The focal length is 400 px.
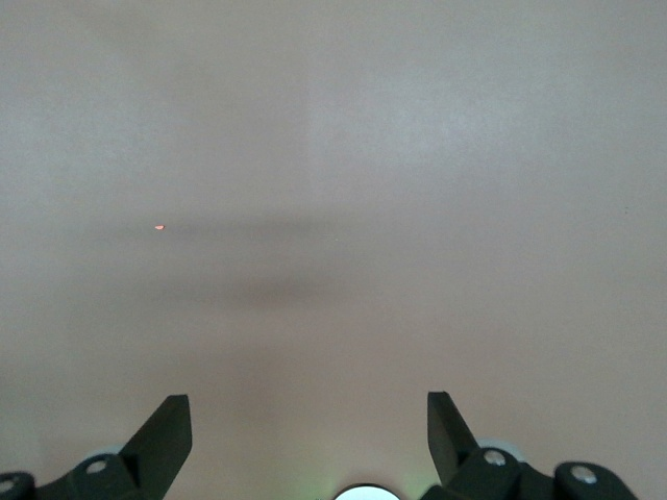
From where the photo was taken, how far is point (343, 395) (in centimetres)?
68.7

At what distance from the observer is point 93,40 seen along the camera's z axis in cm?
59.0

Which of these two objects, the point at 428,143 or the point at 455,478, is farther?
the point at 428,143

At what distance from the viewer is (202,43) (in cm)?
58.2

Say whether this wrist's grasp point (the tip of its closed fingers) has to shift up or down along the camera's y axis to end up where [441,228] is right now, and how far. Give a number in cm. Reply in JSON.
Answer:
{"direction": "up", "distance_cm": 9.5}

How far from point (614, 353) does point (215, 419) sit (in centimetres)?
67.9

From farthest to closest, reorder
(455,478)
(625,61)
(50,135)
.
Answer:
(50,135)
(625,61)
(455,478)

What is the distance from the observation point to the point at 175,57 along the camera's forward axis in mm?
589

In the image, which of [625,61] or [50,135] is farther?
[50,135]

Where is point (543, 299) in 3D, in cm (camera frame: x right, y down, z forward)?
(32.5, 7.5, 62.9)

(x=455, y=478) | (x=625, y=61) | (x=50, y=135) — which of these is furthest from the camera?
(x=50, y=135)

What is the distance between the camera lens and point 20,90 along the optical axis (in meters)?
0.61

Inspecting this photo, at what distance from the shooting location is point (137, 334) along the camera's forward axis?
0.69 meters

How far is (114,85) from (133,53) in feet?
0.19

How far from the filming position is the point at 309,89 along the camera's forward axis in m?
0.59

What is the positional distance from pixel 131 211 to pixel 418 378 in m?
0.54

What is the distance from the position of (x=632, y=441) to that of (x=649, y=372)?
4.99 inches

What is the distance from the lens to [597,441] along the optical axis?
674mm

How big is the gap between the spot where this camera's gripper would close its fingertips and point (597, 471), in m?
0.10

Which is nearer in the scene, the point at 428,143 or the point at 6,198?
the point at 428,143

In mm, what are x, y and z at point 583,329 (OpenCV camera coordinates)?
(392, 124, 635)

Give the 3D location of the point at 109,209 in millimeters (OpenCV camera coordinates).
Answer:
(-364, -67, 644)

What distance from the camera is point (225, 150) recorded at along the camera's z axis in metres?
0.61

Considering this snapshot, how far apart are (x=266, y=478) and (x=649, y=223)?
764mm

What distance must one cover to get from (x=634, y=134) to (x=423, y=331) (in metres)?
0.42

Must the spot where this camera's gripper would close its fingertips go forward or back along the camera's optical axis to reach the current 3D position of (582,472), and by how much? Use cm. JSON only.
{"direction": "back", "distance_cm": 6.9}

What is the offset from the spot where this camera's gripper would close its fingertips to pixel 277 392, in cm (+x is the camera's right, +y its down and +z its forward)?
(-9.0, 18.3, 53.0)
